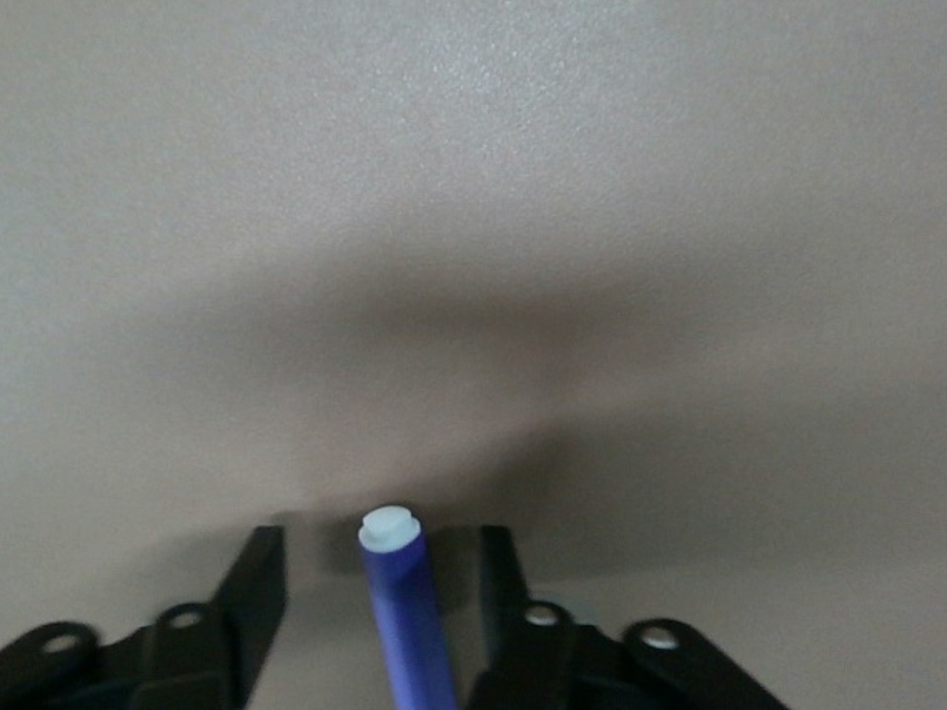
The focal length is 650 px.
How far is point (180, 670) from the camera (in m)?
0.095
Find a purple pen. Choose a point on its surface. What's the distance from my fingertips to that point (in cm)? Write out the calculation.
Where the fingertips would meet: at (379, 561), depth ≈ 16.4 cm
Purple pen: at (401, 604), depth ≈ 14.9 cm
Ahead = object depth − fingertip depth = 14.9 − 16.4 = -1.5 cm
Right of the fingertips ≈ 0.6 cm
Down from the fingertips ≈ 0.4 cm
Distance = √(ahead² + right² + down²) = √((-1.5)² + 0.6² + 0.4²) = 1.7 cm
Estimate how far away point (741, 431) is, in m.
0.147
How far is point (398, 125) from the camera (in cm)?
14.0
